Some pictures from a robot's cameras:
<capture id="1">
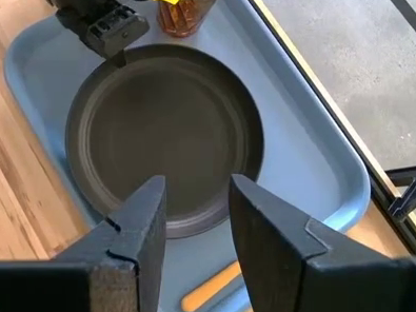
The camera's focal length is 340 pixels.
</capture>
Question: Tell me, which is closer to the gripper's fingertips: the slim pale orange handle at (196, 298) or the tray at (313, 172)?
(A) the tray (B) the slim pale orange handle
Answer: B

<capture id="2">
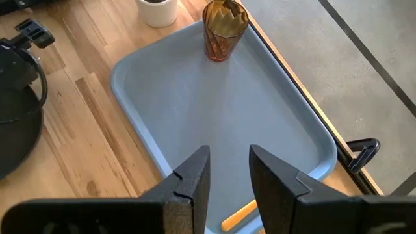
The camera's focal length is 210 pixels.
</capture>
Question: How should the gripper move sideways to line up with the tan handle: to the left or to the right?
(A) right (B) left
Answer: A

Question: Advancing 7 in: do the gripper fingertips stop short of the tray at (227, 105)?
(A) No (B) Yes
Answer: B

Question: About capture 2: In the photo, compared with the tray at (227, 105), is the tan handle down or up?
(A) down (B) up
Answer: A

